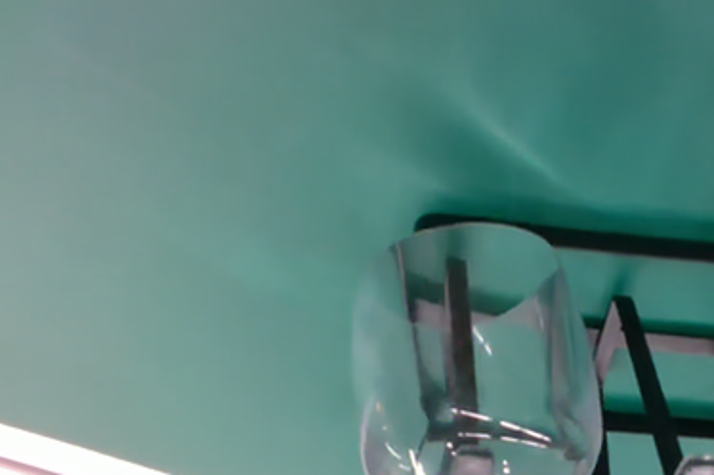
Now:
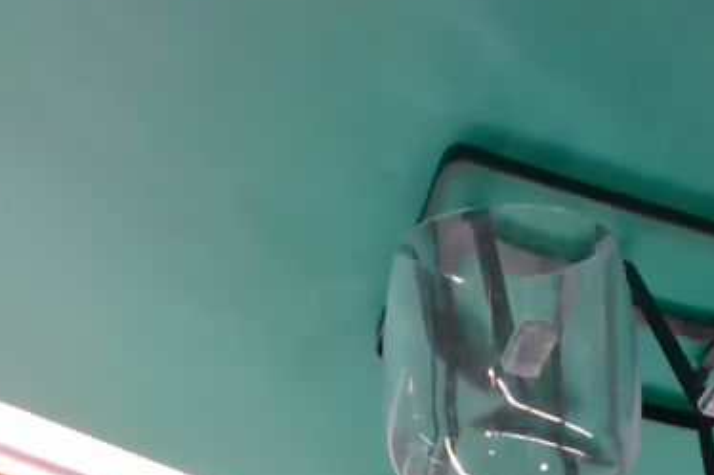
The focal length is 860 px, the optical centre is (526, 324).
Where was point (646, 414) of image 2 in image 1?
[668, 427]
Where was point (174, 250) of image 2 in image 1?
[170, 288]
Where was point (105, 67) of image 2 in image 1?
[75, 118]
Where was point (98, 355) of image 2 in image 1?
[112, 386]
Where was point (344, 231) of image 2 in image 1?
[338, 262]
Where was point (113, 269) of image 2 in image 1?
[114, 308]
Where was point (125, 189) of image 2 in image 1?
[113, 233]
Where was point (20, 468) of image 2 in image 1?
out of view
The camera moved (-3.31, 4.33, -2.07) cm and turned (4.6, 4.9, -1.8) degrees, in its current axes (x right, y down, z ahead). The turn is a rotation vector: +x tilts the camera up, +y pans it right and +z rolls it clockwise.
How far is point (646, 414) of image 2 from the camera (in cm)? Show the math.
Match in image 1: (668, 427)
Lens distortion: small
Corrected for the turn = (668, 427) rotated by (-4.6, -4.9, 1.8) degrees = (590, 500)
Disparity in y = 500 - 414 = 86 px
Pixels from centre = 500 - 324 = 176 px
Depth = (focal length × move down - pixels from centre × move ahead) / disparity = (860 × 4.33 - 176 × (-2.07)) / 86 = (3723.8 - (-364.32)) / 86 = 4088.12 / 86 = 47.5 cm
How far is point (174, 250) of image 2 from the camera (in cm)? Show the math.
Match in image 1: (170, 288)
Lens distortion: small
Corrected for the turn = (170, 288) rotated by (-4.6, -4.9, 1.8) degrees = (81, 344)
Disparity in y = 344 - 250 = 94 px
Pixels from centre = 344 - 324 = 20 px
Depth = (focal length × move down - pixels from centre × move ahead) / disparity = (860 × 4.33 - 20 × (-2.07)) / 94 = (3723.8 - (-41.4)) / 94 = 3765.2 / 94 = 40.1 cm
